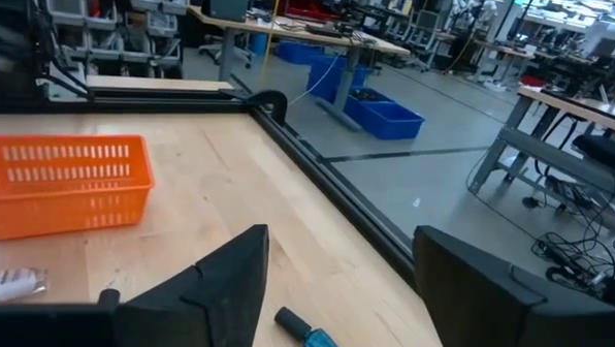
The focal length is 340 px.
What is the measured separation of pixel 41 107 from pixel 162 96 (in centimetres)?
18.7

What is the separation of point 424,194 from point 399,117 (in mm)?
1175

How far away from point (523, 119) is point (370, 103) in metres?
1.27

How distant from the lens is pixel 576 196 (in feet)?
7.48

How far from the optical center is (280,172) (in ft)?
1.69

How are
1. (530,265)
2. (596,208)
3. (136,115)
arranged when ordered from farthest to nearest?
(596,208)
(530,265)
(136,115)

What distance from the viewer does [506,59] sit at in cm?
512.2

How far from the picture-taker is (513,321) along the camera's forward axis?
0.06m

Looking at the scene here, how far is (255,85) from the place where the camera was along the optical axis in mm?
3309

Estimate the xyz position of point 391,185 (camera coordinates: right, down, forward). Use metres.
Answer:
(0.587, 0.084, 2.344)

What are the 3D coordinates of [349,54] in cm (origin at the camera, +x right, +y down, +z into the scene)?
(35.8, -102.2, 289.1)

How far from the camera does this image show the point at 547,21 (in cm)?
445.2

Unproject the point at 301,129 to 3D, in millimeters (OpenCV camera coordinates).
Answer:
(-49, -364, 2805)

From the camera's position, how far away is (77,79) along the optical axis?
54.3 cm

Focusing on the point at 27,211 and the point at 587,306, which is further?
the point at 27,211

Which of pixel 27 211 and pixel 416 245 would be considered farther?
pixel 27 211

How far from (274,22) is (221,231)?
222.0cm

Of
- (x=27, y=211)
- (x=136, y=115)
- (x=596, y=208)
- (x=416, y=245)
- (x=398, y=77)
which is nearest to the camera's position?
(x=416, y=245)

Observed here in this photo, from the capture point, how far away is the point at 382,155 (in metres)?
2.74

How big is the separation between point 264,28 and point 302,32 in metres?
0.34

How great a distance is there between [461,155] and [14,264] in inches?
132.16

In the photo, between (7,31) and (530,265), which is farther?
(530,265)

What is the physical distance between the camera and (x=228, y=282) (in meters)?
0.07
